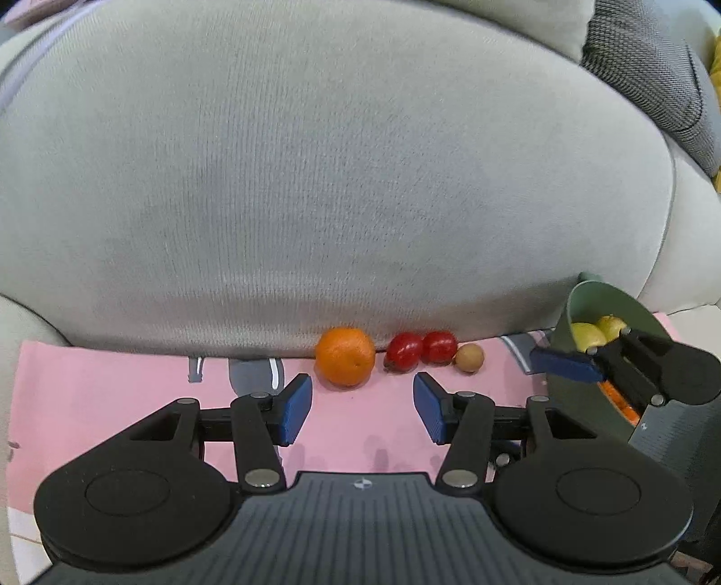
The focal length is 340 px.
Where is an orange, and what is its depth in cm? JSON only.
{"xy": [345, 357], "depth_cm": 24.2}
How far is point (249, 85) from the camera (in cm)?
15.8
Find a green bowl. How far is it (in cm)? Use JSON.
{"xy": [600, 302], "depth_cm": 30.1}
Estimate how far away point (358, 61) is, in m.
0.168
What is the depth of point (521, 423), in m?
0.086
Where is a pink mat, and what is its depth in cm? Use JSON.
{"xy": [113, 396], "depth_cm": 18.9}
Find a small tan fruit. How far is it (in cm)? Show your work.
Pixel: (470, 358)
Opposite edges: (462, 372), (476, 344)
Span in the image = √((476 − 462)² + (372 − 344)²) = 31 px
Physical span ≈ 2.7 cm
Distance from the camera = focal length × physical span ÷ span in the image = 340 × 2.7 ÷ 31 = 29.6 cm
